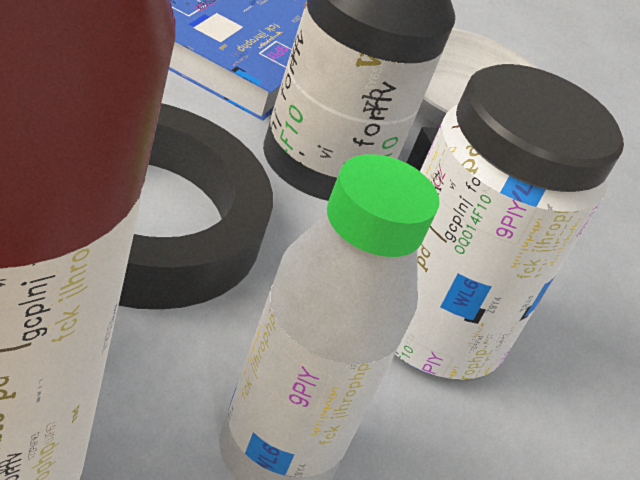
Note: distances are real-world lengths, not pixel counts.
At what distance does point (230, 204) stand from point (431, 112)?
148 mm

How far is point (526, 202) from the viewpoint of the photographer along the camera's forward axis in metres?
0.342

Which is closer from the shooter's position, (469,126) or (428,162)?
(469,126)

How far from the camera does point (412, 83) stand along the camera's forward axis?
1.441 ft

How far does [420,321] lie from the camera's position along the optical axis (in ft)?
1.271

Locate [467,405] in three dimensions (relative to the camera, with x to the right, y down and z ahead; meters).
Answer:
(0.060, 0.068, 0.402)

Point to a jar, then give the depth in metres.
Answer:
[504,212], 0.346 metres

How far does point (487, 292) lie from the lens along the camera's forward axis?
1.211 ft

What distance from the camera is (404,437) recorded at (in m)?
0.380

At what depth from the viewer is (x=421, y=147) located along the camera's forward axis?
0.498m

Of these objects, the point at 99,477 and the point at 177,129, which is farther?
the point at 177,129

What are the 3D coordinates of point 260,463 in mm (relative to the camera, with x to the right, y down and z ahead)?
(-20, 76, 332)

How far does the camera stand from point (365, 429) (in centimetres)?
37.7

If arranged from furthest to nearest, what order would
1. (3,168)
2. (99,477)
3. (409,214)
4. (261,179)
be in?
(261,179), (99,477), (409,214), (3,168)

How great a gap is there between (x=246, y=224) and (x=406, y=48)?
0.103 metres

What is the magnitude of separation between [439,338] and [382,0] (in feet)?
0.473

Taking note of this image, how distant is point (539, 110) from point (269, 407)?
14.3 centimetres

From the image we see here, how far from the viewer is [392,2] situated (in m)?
0.414
